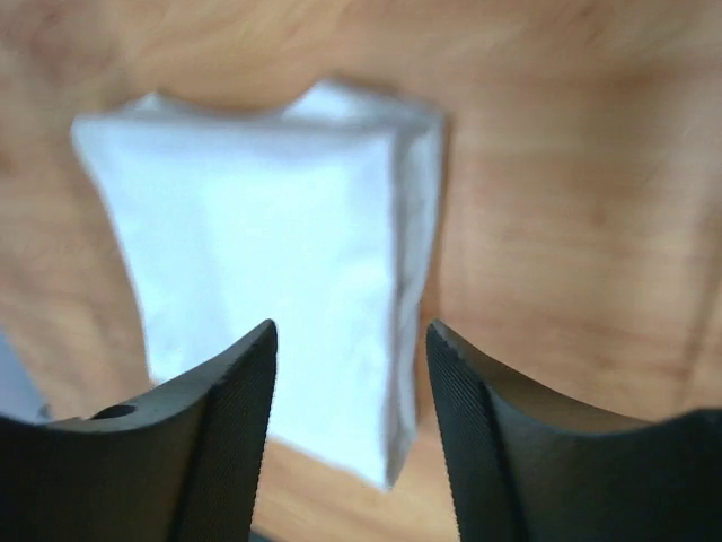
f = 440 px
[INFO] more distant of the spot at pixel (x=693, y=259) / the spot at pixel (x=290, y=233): The spot at pixel (x=290, y=233).
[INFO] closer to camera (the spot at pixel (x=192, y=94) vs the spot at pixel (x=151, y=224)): The spot at pixel (x=192, y=94).
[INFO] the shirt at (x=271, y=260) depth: 0.266 meters.
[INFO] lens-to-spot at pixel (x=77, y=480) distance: 0.047 meters.
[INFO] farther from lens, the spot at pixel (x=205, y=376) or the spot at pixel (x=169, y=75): The spot at pixel (x=169, y=75).
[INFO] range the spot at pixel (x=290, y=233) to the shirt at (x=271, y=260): 0.028 meters.
